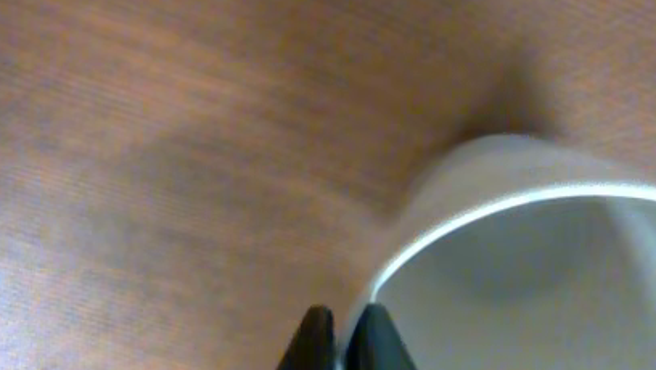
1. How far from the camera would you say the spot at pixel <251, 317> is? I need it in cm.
~17.3 centimetres
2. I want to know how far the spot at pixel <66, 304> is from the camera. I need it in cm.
~17.1 centimetres
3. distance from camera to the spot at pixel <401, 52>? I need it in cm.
~14.4 centimetres
